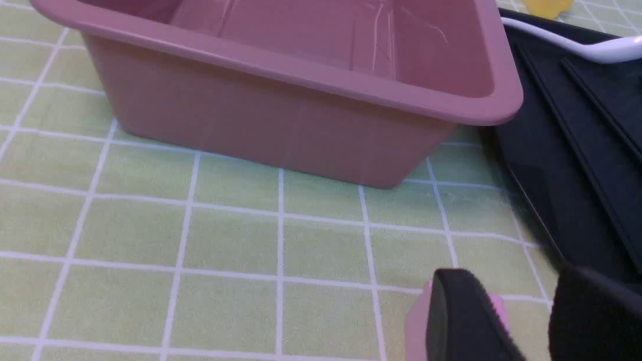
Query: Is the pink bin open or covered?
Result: Open at the top
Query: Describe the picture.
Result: A dusky pink plastic bin and a black tray sit on a green tiled surface, with dark gripper fingers near a small pink object at the bottom.
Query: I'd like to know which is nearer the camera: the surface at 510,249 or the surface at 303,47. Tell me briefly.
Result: Closer: the surface at 510,249
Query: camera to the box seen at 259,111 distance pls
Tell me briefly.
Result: About 255 mm.
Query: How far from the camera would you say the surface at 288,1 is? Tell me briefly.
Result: It's roughly 436 mm from the lens.
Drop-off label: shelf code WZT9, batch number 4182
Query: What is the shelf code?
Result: The shelf code is WZT9.
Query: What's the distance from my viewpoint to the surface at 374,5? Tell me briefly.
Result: The surface at 374,5 sits about 467 mm away.
